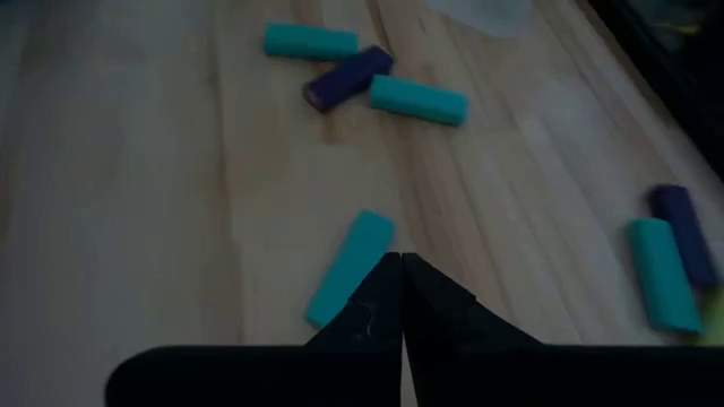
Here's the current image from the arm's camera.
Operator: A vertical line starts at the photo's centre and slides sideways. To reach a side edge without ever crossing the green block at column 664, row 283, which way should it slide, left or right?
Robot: left
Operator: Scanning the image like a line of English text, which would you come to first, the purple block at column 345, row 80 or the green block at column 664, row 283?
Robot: the purple block
